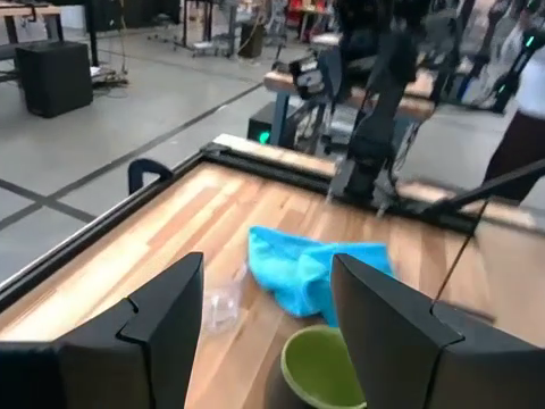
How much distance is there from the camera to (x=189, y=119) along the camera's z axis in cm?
362.2

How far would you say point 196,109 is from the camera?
12.835 ft

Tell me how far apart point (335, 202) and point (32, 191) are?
2147 mm

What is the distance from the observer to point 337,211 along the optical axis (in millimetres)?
776

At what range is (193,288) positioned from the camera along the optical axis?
0.288 feet

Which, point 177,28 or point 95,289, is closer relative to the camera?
point 95,289

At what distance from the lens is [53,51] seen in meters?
3.04

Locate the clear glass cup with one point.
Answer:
(221, 306)

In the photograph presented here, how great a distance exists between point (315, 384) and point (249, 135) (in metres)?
2.21

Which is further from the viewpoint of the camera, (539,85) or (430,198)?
(539,85)

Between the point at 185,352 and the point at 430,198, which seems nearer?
the point at 185,352

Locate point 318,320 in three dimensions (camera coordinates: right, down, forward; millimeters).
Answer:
(62, 160, 512)

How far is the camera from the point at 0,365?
0.108 ft

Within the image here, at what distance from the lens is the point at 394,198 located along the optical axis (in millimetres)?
797

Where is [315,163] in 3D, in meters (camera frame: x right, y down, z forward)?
(0.104, -0.104, 0.938)

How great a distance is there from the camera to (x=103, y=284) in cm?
50.8

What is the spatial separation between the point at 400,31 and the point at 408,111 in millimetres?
1358

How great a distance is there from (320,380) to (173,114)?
144.54 inches
